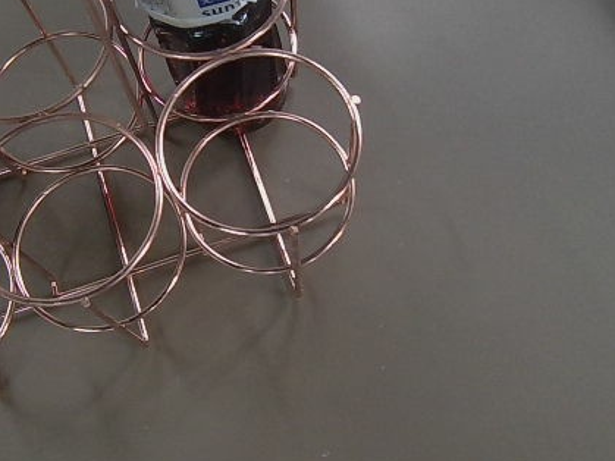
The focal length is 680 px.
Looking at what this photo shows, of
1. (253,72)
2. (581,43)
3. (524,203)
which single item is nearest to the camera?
(253,72)

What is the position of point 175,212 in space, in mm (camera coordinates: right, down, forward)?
(-74, -10, 381)

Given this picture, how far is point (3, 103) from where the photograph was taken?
424mm

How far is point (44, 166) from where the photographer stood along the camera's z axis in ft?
1.348

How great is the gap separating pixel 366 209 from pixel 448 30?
0.133 meters

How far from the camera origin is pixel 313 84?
1.399ft

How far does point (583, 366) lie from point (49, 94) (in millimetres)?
352

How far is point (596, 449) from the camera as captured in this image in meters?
0.356

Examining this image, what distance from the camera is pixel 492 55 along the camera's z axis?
432 millimetres

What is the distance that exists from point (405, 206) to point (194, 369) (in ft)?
0.497

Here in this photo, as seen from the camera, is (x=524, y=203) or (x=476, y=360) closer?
(x=476, y=360)

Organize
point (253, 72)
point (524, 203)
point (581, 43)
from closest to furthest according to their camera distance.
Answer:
point (253, 72) < point (524, 203) < point (581, 43)

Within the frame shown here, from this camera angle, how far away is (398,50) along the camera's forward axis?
43.4cm

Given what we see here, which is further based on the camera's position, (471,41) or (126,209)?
(471,41)

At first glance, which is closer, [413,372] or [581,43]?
[413,372]

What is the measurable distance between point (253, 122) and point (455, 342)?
171mm

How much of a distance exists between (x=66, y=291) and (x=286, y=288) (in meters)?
0.126

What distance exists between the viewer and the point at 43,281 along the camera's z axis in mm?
385

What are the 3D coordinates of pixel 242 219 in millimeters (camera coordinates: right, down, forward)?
(-38, -6, 397)

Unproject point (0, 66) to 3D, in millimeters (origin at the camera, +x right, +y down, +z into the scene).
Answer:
(-201, -107, 433)

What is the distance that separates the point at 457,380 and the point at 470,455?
0.123 ft

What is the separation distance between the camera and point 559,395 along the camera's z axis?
0.364 meters

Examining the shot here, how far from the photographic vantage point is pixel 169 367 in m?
0.369
